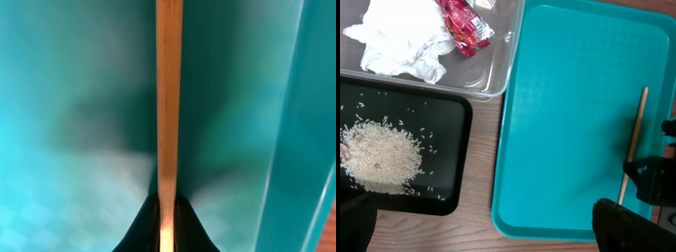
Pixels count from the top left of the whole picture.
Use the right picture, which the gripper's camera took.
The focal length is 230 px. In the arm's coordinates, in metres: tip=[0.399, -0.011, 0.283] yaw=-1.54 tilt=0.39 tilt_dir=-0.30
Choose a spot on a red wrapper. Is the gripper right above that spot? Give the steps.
Red wrapper: pixel (464, 25)
Where the gripper would land: (461, 132)
Offset right in the picture ~ 0.002 m
Offset up in the picture ~ 0.163 m
Picture right, in the arm's axes = (cos(yaw), sin(yaw)) = (cos(-1.54), sin(-1.54)) = (0.031, -1.000)
Picture up, in the arm's axes = (-sin(yaw), cos(yaw)) = (1.000, 0.031)
Move = offset right * picture right + offset up * picture up = 0.002 * (0.031, -1.000) + 0.163 * (1.000, 0.031) = (0.163, 0.003) m
New position = tip + move = (0.399, -0.011) + (0.163, 0.003) = (0.562, -0.008) m
Length of the move = sqrt(0.163**2 + 0.003**2) = 0.163 m
Lined up (within 0.02 m)? 0.163 >= 0.02, so no
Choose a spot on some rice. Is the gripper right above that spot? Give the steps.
Rice: pixel (376, 154)
Where the gripper would land: (461, 132)
Offset right in the picture ~ -0.138 m
Offset up in the picture ~ -0.036 m
Picture right, in the arm's axes = (cos(yaw), sin(yaw)) = (cos(-1.54), sin(-1.54)) = (0.031, -1.000)
Picture up, in the arm's axes = (-sin(yaw), cos(yaw)) = (1.000, 0.031)
Move = offset right * picture right + offset up * picture up = -0.138 * (0.031, -1.000) + (-0.036) * (1.000, 0.031) = (-0.040, 0.137) m
New position = tip + move = (0.399, -0.011) + (-0.040, 0.137) = (0.359, 0.126) m
Length of the move = sqrt((-0.040)**2 + 0.137**2) = 0.143 m
Lined up (within 0.02 m)? 0.143 >= 0.02, so no
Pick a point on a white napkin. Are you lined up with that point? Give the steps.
White napkin: pixel (401, 42)
Where the gripper would land: (461, 132)
Offset right in the picture ~ -0.090 m
Offset up in the picture ~ 0.136 m
Picture right, in the arm's axes = (cos(yaw), sin(yaw)) = (cos(-1.54), sin(-1.54)) = (0.031, -1.000)
Picture up, in the arm's axes = (-sin(yaw), cos(yaw)) = (1.000, 0.031)
Move = offset right * picture right + offset up * picture up = -0.090 * (0.031, -1.000) + 0.136 * (1.000, 0.031) = (0.133, 0.094) m
New position = tip + move = (0.399, -0.011) + (0.133, 0.094) = (0.532, 0.083) m
Length of the move = sqrt(0.133**2 + 0.094**2) = 0.163 m
Lined up (within 0.02 m)? 0.163 >= 0.02, so no
